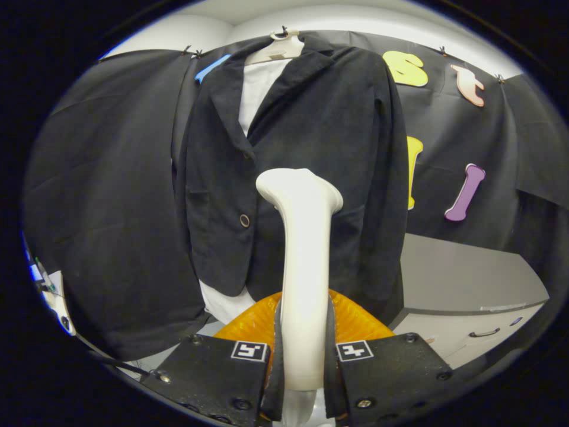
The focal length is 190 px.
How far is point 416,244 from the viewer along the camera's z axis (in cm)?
37.2

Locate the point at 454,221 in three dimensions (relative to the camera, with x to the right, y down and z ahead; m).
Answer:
(0.727, 0.037, 0.578)

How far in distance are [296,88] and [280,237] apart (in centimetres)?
26.4

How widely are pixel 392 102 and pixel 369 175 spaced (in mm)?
146

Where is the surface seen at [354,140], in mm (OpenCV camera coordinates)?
(93, -117, 233)

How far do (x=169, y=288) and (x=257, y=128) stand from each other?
3.941 feet

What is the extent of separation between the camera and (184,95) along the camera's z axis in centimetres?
71.9

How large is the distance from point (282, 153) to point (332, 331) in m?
0.254

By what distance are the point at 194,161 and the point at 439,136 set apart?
803 mm

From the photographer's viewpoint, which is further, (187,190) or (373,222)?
(187,190)

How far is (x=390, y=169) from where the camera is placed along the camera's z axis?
23.4cm

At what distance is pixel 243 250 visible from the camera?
1.040ft

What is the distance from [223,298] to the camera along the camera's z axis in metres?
0.393

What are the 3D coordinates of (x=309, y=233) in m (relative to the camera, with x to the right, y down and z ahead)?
(0.017, 0.016, 0.129)

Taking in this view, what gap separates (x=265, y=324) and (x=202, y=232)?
0.318 meters

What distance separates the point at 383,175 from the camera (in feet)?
0.796

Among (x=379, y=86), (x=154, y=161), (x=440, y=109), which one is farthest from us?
(x=154, y=161)

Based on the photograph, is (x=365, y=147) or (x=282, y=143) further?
(x=282, y=143)

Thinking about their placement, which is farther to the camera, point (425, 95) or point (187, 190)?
point (425, 95)

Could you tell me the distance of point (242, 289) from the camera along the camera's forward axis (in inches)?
13.33

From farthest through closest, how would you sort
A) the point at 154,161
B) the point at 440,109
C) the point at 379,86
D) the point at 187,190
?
the point at 154,161 → the point at 440,109 → the point at 187,190 → the point at 379,86

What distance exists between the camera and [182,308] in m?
1.051

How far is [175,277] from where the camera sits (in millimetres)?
980
